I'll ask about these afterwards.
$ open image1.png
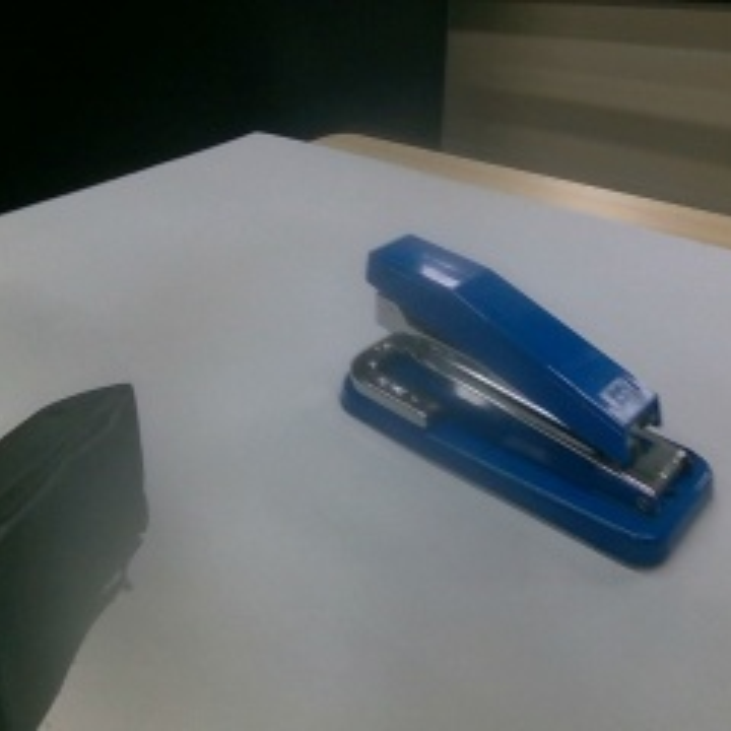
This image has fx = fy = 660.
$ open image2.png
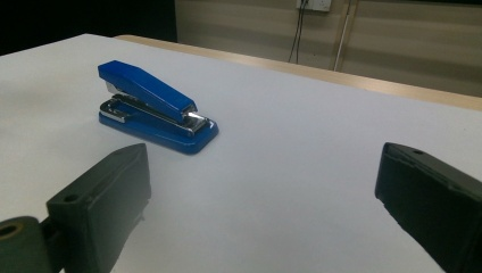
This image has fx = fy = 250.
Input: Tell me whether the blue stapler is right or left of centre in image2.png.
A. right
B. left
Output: B
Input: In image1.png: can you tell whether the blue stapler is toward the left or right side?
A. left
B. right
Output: B
